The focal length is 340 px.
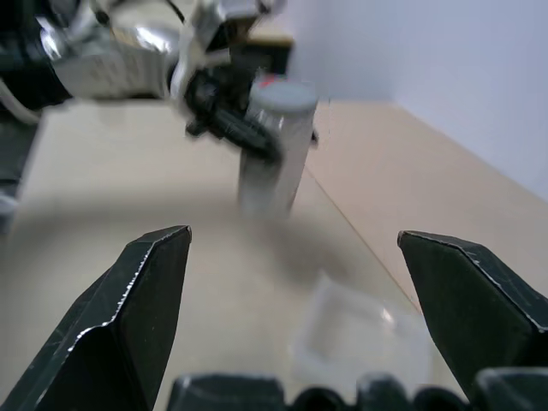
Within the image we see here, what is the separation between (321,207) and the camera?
17.45 inches

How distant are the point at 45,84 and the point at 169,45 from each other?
4.02 inches

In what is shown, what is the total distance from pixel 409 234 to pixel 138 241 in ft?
0.244

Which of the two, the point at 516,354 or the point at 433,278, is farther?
the point at 433,278

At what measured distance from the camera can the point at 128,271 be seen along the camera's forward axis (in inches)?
2.66

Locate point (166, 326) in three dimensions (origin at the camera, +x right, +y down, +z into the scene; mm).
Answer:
(-24, 28, 79)

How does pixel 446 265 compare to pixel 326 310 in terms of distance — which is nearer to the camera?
pixel 446 265

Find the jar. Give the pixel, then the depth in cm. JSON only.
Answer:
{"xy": [272, 184], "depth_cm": 27.6}

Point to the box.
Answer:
(363,338)

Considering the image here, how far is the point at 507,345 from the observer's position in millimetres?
62

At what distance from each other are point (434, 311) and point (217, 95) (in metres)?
0.207

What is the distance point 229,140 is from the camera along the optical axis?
25.2 cm

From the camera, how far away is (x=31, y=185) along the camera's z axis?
39.9cm

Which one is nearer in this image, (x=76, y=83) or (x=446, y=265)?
(x=446, y=265)

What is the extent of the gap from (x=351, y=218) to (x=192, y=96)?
25.8 centimetres

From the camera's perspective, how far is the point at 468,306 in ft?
0.236

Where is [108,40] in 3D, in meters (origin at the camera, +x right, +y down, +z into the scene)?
(-0.121, -0.124, 0.252)

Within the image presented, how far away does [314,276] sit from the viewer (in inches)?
13.25

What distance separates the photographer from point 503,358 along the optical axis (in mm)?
63
